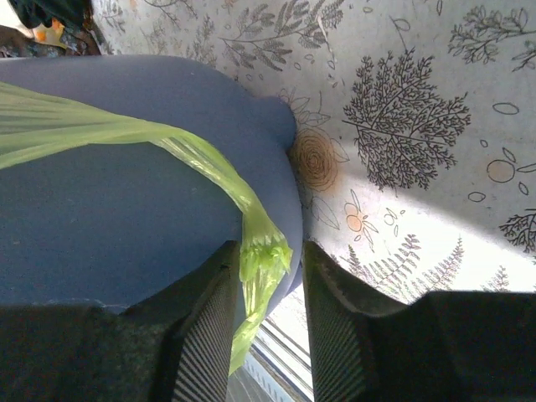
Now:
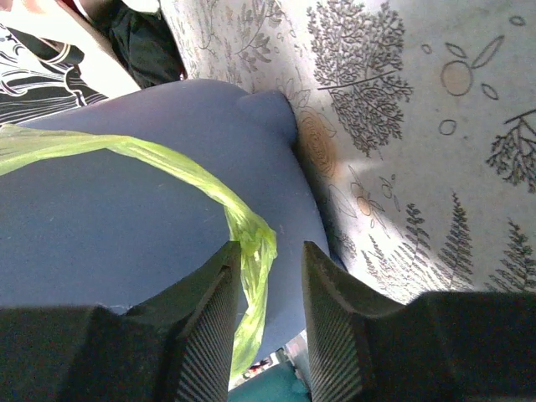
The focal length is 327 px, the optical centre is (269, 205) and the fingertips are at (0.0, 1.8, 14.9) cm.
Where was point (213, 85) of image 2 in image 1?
[216, 75]
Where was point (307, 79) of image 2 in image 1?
[332, 107]
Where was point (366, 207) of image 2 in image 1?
[357, 224]
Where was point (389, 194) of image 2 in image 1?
[391, 222]
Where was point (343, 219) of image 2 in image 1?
[319, 227]
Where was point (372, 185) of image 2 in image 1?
[373, 211]
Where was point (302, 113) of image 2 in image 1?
[308, 130]
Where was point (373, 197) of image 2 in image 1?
[369, 219]
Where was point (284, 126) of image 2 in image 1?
[288, 136]
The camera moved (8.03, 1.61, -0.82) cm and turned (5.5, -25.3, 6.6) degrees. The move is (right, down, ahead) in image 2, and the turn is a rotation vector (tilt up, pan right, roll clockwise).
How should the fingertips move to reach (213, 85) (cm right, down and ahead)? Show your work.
In image 1: (216, 75)
Lens distortion: small
Without the rotation = (216, 75) rotated by (-5.5, 25.3, -6.6) degrees = (350, 107)
Disparity in x = 350 - 213 = 137 px
Pixels from centre = 350 - 269 = 81 px
Depth = (focal length · move right - pixels from centre · move ahead) / disparity = (327 · 8.03 - 81 · (-0.82)) / 137 = (2625.81 - (-66.42)) / 137 = 2692.23 / 137 = 19.7 cm
Right of the camera = (x - centre x) · depth / focal length = (213 - 269) · 19.7 / 327 = -3.4 cm
Down from the camera = (y - centre y) · depth / focal length = (85 - 205) · 19.7 / 327 = -7.2 cm
Offset = (right, down, depth) - fingertips = (-3.4, -7.2, 19.7) - (0.0, 1.8, 14.9) = (-3.4, -9.0, 4.8) cm
Between the fingers? no
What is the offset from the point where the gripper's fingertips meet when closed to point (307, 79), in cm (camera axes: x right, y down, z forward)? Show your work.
In image 1: (332, 107)
Lens distortion: small
Without the rotation = (332, 107) rotated by (-5.5, 25.3, -6.6) degrees = (490, 108)
Disparity in x = 490 - 307 = 183 px
Pixels from centre = 490 - 269 = 221 px
Depth = (focal length · move right - pixels from centre · move ahead) / disparity = (327 · 8.03 - 221 · (-0.82)) / 183 = (2625.81 - (-181.22)) / 183 = 2807.03 / 183 = 15.3 cm
Right of the camera = (x - centre x) · depth / focal length = (307 - 269) · 15.3 / 327 = 1.8 cm
Down from the camera = (y - centre y) · depth / focal length = (79 - 205) · 15.3 / 327 = -5.9 cm
Offset = (right, down, depth) - fingertips = (1.8, -5.9, 15.3) - (0.0, 1.8, 14.9) = (1.8, -7.7, 0.4) cm
Between the fingers? no
